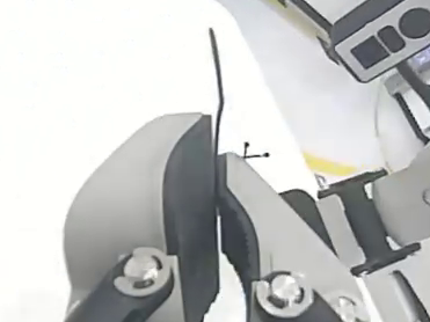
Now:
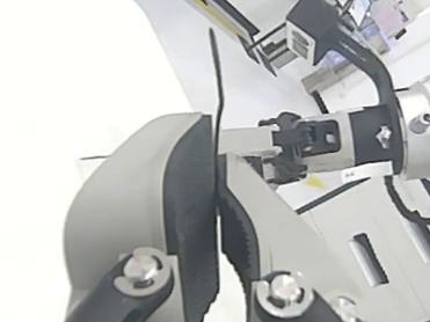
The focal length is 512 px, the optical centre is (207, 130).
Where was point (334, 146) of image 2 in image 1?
moved
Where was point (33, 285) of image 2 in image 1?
hidden
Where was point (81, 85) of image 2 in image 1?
[186, 89]
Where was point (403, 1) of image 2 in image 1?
out of view
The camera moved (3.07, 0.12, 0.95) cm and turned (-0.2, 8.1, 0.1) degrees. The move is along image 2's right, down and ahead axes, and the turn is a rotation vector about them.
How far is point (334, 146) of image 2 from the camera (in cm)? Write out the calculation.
Same point in image 1: it moved, so can't triangulate
Depth by eye ≈ 39.4 cm
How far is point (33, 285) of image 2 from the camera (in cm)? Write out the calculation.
Same point in image 1: hidden, so can't triangulate
Depth by eye ≈ 34.2 cm
